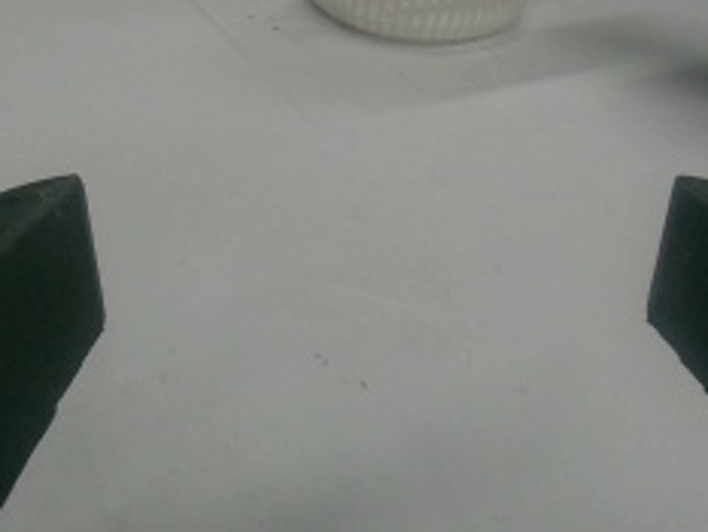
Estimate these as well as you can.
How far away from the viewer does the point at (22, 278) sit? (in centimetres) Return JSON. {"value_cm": 7.7}
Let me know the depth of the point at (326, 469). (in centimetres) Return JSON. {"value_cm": 15.9}
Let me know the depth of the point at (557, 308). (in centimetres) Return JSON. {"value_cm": 21.0}
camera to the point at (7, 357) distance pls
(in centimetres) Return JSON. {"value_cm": 7.4}
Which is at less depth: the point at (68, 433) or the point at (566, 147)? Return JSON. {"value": "point at (68, 433)"}
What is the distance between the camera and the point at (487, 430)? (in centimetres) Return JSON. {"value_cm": 17.3}
